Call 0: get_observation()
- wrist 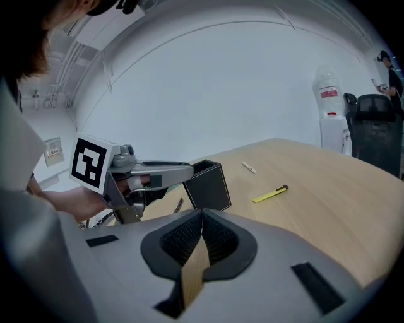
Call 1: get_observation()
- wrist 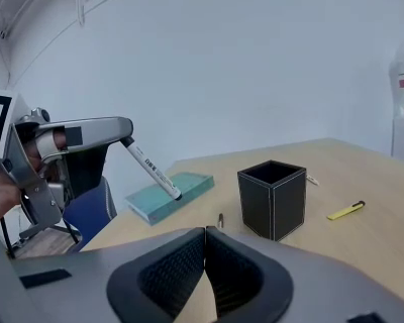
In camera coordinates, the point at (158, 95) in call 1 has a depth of 35 inches.
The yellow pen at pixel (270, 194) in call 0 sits 8 inches from the camera.
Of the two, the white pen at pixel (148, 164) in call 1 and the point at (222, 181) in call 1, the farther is the point at (222, 181) in call 1.
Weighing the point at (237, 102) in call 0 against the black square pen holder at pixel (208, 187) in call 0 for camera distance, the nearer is the black square pen holder at pixel (208, 187) in call 0.
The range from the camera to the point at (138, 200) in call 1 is 17 inches.
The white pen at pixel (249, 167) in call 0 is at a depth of 15 inches.
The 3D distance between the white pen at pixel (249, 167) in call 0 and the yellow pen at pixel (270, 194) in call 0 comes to 8 inches.
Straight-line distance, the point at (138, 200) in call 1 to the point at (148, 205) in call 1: 2 inches.
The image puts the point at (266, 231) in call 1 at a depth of 9 inches.
